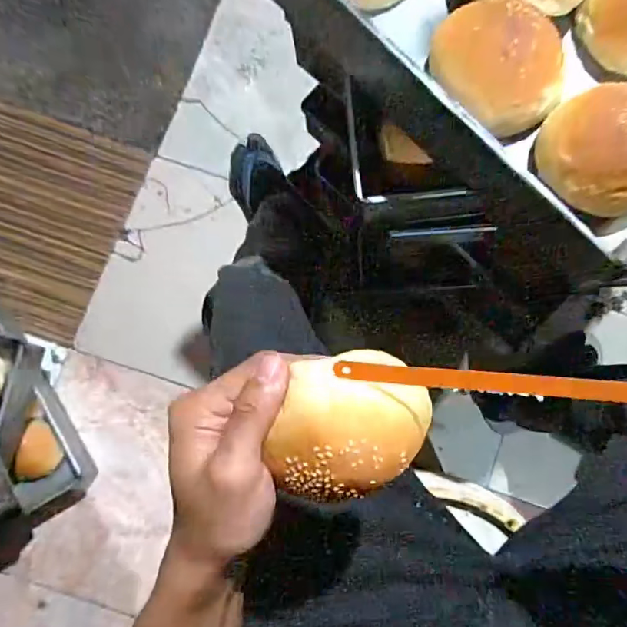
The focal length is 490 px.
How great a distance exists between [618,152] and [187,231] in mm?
802

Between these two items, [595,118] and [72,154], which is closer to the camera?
[595,118]

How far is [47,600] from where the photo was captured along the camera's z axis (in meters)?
0.859

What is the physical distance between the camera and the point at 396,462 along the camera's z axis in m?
0.239

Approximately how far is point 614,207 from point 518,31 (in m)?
0.138

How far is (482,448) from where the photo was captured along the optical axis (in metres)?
0.860

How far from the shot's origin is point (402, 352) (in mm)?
561

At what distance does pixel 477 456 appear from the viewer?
862 mm

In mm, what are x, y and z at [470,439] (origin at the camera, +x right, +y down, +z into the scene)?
(296, 239, 870)

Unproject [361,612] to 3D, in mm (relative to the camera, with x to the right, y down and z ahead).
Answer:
(42, 261, 399)

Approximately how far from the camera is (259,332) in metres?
0.510

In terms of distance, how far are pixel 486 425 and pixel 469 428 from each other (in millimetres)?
31

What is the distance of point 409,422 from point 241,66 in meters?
0.981

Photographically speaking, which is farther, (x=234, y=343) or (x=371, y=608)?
(x=234, y=343)

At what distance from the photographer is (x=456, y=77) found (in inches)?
14.41

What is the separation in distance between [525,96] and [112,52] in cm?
100.1

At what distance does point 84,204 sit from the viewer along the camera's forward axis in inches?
43.68

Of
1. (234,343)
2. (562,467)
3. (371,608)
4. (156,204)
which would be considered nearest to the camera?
(371,608)

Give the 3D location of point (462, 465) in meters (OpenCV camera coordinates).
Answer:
(0.280, 0.287, 0.868)

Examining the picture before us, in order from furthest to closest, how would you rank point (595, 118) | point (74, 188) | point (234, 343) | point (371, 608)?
point (74, 188) > point (234, 343) > point (371, 608) > point (595, 118)

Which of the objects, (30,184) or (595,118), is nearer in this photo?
(595,118)

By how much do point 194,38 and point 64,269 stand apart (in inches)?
21.90

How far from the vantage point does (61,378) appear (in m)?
0.940
